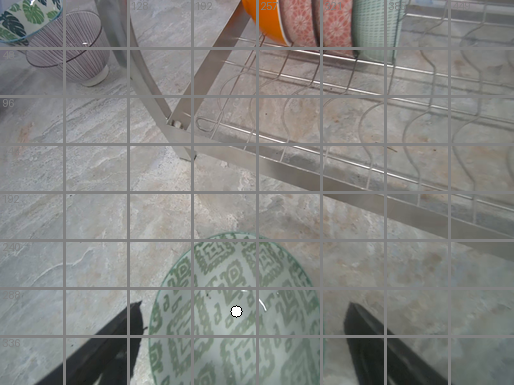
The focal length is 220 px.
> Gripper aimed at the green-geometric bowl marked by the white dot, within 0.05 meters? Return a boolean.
False
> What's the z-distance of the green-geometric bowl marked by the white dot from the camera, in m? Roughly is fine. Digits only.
0.20
